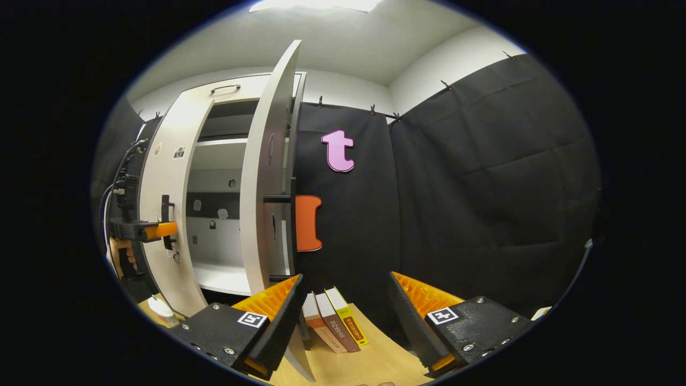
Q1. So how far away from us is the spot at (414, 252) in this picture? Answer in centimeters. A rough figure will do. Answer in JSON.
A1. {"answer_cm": 88}

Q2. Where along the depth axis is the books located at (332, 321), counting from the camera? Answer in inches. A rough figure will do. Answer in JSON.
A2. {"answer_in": 14}

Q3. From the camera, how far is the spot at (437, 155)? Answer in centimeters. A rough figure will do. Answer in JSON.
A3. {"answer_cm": 81}

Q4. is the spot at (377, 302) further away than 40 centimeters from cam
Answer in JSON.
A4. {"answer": true}

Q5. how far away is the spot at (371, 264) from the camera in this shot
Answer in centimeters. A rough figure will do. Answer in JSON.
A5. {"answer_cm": 91}

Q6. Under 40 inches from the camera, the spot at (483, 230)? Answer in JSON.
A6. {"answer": true}

